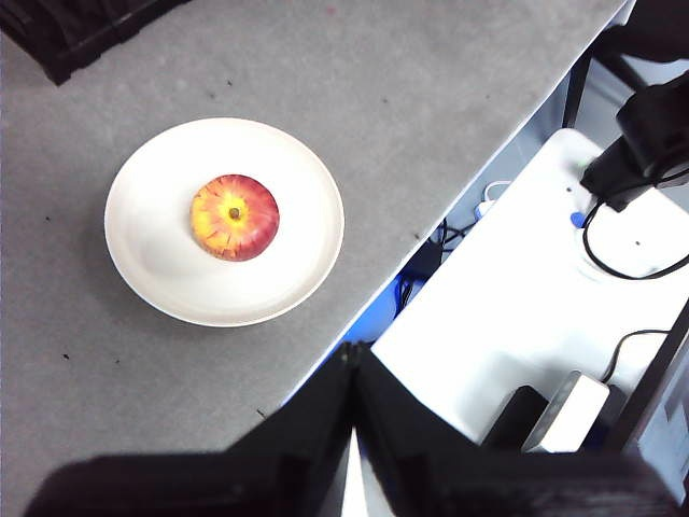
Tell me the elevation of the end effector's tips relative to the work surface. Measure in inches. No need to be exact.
around 11 inches

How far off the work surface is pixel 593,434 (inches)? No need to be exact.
around 4 inches

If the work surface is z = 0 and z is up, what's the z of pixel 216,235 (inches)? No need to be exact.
around 2 inches

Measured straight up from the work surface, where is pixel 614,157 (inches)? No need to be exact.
around 2 inches

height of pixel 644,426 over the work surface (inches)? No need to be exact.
around 5 inches

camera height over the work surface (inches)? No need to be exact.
around 17 inches

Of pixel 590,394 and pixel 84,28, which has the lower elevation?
pixel 84,28

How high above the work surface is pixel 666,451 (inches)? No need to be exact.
around 3 inches

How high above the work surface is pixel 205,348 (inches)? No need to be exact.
around 0 inches

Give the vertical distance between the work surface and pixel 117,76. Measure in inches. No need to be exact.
around 0 inches

